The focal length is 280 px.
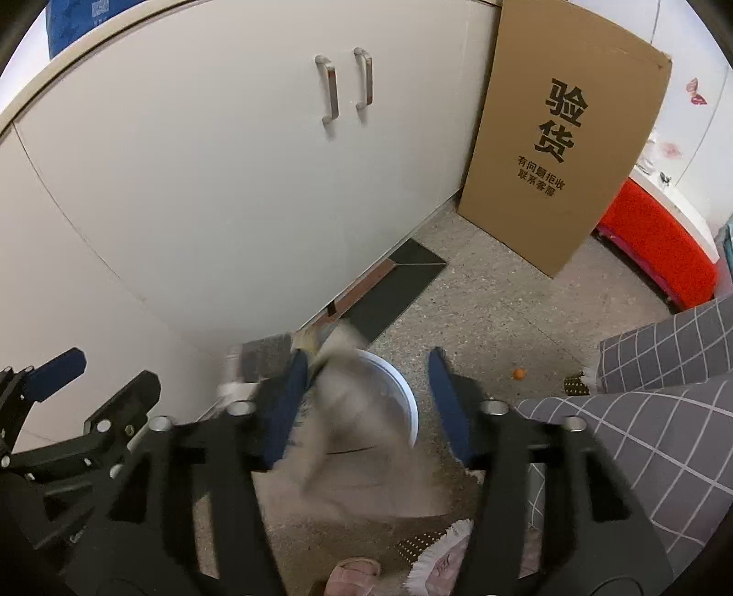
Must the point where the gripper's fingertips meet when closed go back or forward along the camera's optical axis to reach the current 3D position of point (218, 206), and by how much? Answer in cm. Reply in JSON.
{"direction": "forward", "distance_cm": 18.3}

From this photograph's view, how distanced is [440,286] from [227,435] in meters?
0.803

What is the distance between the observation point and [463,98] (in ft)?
1.891

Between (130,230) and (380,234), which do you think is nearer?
(130,230)

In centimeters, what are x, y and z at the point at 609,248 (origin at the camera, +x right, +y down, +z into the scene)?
(107.7, -15.1, 90.5)

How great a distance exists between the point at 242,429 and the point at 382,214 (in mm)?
619

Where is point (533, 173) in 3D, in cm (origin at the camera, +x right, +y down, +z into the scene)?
(47.1, -31.0, 66.0)

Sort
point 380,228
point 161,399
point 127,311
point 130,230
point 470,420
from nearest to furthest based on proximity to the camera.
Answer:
point 470,420 < point 130,230 < point 127,311 < point 161,399 < point 380,228

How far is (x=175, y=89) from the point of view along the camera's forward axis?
17.7 centimetres

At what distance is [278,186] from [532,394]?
2.538ft

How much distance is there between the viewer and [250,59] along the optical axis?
213 mm

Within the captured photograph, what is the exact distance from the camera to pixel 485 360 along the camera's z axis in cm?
69.8

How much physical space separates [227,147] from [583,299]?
1.079 meters

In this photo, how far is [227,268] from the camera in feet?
1.269

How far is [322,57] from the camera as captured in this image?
268mm

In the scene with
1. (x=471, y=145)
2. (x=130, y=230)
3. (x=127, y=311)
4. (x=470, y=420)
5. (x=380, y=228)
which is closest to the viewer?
(x=470, y=420)

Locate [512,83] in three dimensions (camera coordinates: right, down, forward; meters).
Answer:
(0.371, -0.508, 0.517)

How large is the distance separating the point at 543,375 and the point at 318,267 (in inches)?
26.56

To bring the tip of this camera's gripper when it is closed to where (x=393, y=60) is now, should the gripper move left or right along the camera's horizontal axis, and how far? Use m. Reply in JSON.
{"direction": "right", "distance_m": 0.041}

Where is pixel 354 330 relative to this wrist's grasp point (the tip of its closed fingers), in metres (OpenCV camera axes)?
(-0.035, 0.094, 0.627)

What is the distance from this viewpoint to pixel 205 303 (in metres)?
0.388

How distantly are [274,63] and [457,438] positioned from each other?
14.31 inches

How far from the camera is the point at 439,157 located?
679 mm

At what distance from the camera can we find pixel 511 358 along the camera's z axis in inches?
27.37

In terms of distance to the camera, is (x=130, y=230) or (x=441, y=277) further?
(x=441, y=277)

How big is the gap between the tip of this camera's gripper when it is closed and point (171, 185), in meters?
0.283
